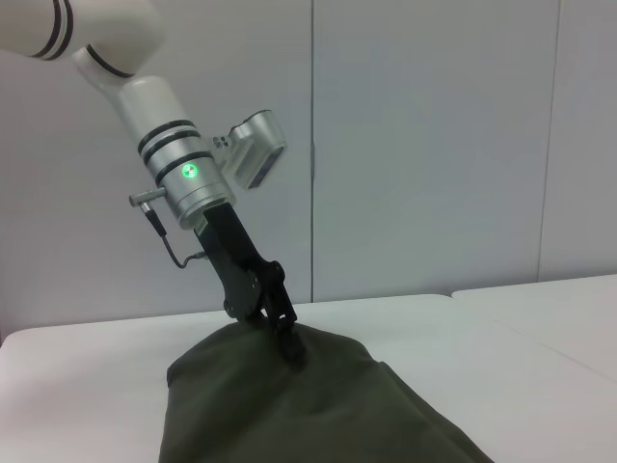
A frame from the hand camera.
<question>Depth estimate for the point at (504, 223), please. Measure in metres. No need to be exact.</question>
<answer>That's 0.94 m.</answer>
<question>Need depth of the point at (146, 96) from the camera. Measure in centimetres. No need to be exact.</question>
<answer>Roughly 53 cm.</answer>
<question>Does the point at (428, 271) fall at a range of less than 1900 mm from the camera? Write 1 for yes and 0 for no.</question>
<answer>1</answer>
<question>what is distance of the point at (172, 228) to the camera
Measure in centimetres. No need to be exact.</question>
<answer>Depth: 77 cm.</answer>
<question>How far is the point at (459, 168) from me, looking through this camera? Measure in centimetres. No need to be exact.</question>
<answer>89 cm, roughly.</answer>
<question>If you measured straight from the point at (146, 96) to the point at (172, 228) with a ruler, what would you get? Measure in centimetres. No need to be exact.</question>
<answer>It's about 27 cm.</answer>
